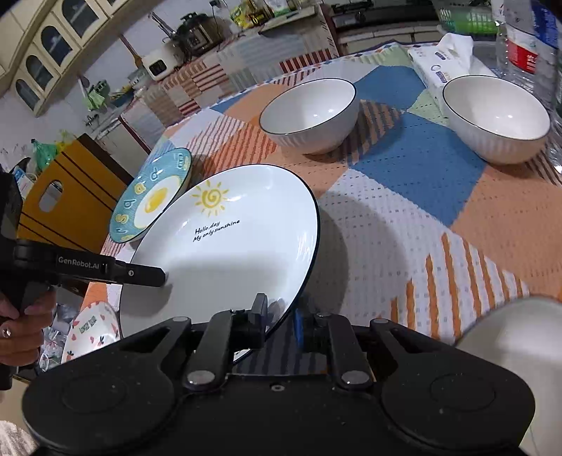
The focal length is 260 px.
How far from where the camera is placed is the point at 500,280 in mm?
145

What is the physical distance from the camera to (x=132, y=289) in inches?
8.36

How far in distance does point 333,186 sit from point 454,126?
0.14 meters

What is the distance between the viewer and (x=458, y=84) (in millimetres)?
194

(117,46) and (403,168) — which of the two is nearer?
(403,168)

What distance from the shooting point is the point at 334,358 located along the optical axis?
0.07 meters

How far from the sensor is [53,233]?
499 millimetres

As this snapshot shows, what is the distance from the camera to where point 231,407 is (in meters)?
0.05

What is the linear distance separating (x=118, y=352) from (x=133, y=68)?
2121 millimetres

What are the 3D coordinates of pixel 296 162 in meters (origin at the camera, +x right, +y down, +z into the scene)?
(0.024, -0.100, 0.312)

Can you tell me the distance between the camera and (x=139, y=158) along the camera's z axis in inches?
64.69

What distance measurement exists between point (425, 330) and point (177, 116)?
1.59m

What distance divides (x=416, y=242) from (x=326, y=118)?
20.2cm

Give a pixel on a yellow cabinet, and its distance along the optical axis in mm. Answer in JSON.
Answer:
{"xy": [66, 207], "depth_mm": 538}

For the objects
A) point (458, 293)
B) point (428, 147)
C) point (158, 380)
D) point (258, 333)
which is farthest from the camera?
point (428, 147)

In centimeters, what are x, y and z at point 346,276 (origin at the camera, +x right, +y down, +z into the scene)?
(5.7, 2.7, 20.9)

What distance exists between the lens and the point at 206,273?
0.21m

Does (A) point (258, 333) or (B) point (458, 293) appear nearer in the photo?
(A) point (258, 333)
